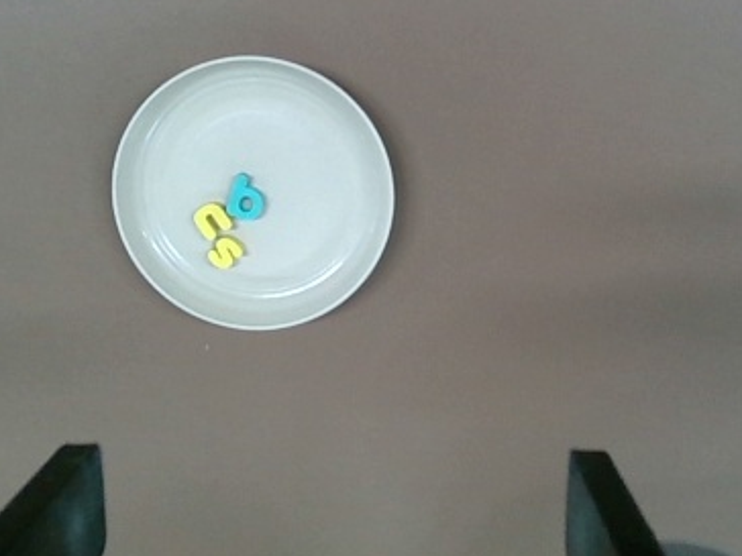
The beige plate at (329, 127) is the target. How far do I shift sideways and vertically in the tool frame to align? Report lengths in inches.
left by 1.2 in, up by 2.0 in

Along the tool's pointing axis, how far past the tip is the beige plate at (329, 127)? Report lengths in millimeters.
405 mm

